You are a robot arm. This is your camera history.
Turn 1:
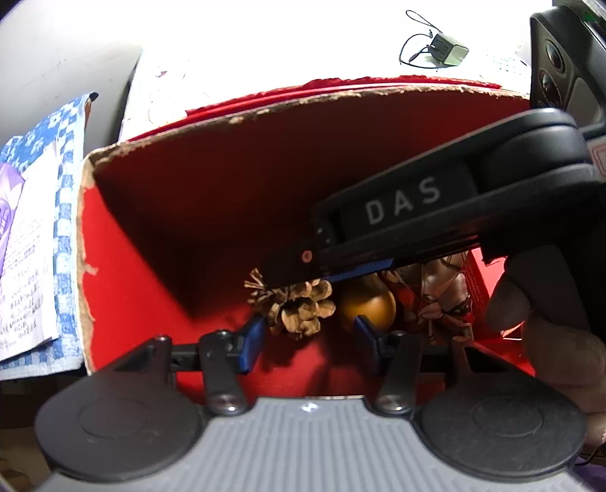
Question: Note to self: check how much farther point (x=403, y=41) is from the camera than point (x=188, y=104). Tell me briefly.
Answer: Around 0.086 m deeper.

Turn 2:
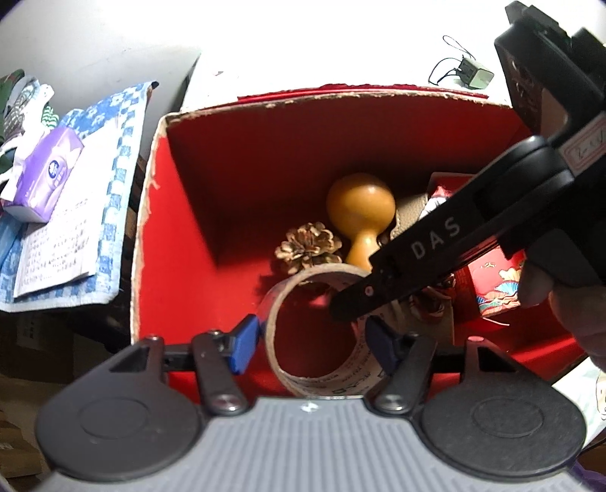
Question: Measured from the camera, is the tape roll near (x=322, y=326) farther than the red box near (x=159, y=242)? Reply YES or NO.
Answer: YES

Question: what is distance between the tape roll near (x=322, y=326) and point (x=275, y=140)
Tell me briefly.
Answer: They're about 0.144 m apart.

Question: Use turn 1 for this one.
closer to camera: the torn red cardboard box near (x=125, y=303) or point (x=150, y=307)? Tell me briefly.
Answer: That's the torn red cardboard box near (x=125, y=303).

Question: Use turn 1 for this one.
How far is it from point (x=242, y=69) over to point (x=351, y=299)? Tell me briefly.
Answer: They're about 0.309 m apart.

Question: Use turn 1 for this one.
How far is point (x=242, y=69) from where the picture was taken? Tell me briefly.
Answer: Its depth is about 0.294 m.

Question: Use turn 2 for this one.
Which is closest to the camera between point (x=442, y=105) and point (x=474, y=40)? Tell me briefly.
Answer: Point (x=442, y=105) is closer to the camera.

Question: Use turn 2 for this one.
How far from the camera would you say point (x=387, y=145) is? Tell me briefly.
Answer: 0.201 m, roughly.

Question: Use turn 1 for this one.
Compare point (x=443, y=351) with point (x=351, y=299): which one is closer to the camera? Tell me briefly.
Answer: point (x=443, y=351)

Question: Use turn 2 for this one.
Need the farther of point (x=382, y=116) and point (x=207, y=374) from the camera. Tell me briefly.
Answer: Point (x=382, y=116) is the more distant one.

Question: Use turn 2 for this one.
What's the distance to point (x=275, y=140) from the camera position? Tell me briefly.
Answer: 0.179 m.

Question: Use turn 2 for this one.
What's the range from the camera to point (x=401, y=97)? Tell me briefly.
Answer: About 0.159 m from the camera.

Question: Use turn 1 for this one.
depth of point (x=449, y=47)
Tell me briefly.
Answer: 0.299 m from the camera.

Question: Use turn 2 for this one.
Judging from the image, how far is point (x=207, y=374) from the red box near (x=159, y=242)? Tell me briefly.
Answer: Somewhere around 0.089 m.

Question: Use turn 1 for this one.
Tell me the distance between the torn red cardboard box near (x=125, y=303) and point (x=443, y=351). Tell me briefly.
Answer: Roughly 0.128 m.

